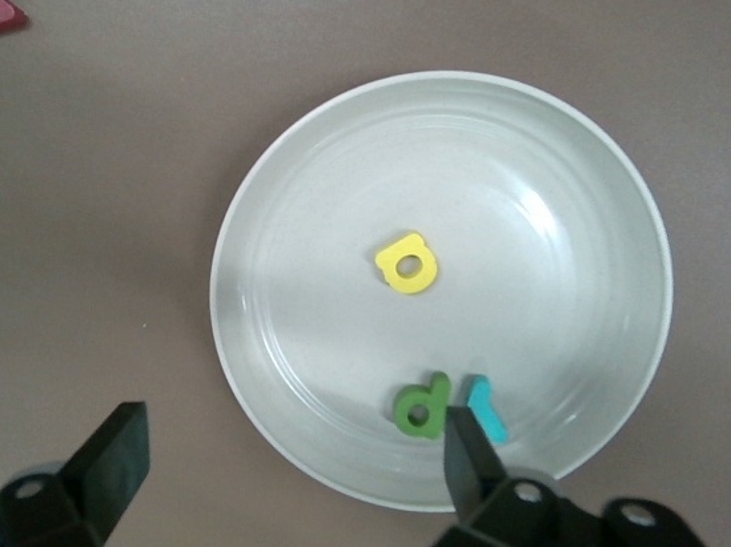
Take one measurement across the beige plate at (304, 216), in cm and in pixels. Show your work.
Actual span ≈ 19.8 cm
Edge pixels: (219, 354), (661, 222)
Span in the image = √((661 − 219)² + (354 − 222)²) = 461 px
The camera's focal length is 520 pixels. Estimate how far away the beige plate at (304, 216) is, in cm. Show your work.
Depth = focal length × actual span / span in the image = 520 × 19.8 / 461 = 22.3 cm
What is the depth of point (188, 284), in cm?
25.5
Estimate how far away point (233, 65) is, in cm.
23.6
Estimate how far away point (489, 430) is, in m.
0.246
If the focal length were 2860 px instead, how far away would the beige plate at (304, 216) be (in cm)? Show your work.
Depth = focal length × actual span / span in the image = 2860 × 19.8 / 461 = 122.8 cm
